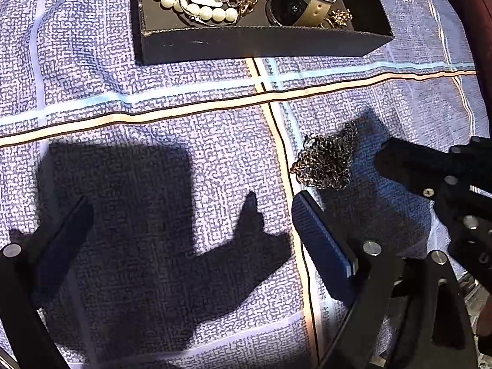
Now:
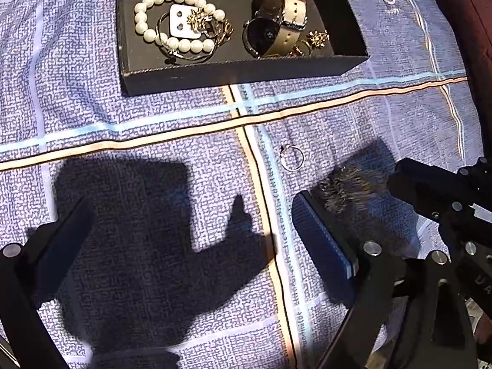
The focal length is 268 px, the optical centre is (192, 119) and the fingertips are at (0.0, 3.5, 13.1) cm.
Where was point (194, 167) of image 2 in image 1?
[217, 145]
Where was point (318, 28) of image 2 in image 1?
[340, 8]
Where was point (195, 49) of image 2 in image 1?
[217, 17]
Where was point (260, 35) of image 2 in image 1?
[284, 8]
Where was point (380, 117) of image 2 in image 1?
[404, 100]
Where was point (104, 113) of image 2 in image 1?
[115, 82]
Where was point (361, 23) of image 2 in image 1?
[383, 4]
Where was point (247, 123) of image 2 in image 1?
[273, 99]
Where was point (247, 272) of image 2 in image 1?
[272, 264]
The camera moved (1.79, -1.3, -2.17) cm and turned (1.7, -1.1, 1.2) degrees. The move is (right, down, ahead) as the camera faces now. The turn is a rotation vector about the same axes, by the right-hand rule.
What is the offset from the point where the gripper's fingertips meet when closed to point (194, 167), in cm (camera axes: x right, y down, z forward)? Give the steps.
Same point in image 1: (217, 145)
Lens distortion: small
Without the rotation = (217, 145) rotated by (-1.7, 1.1, -1.2) degrees = (223, 153)
Parallax in x = 223 - 194 = 29 px
Pixels from centre = 223 - 192 = 31 px
Depth = (focal length * move right - pixels from centre * move ahead) / parallax = (268 * 1.79 - 31 * (-2.17)) / 29 = (479.72 - (-67.27)) / 29 = 546.99 / 29 = 18.9 cm
Right of the camera = (x - centre x) * depth / focal length = (194 - 192) * 18.9 / 268 = 0.1 cm
Down from the camera = (y - centre y) * depth / focal length = (167 - 119) * 18.9 / 268 = 3.4 cm
From the fingertips = (right, down, depth) - fingertips = (0.1, 3.4, 18.9) - (0.0, 3.5, 13.1) = (0.1, -0.1, 5.8) cm
Is that point where the fingertips would close? no
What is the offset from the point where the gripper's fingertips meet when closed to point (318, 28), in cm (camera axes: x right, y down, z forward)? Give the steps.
Same point in image 1: (340, 8)
Lens distortion: too large to triangulate
Depth by eye: about 23.6 cm
Right of the camera: about 12.6 cm
Down from the camera: about -9.1 cm
From the fingertips = (right, down, depth) - fingertips = (12.6, -9.1, 23.6) - (0.0, 3.5, 13.1) = (12.6, -12.6, 10.5) cm
Is that point where the fingertips would close? no
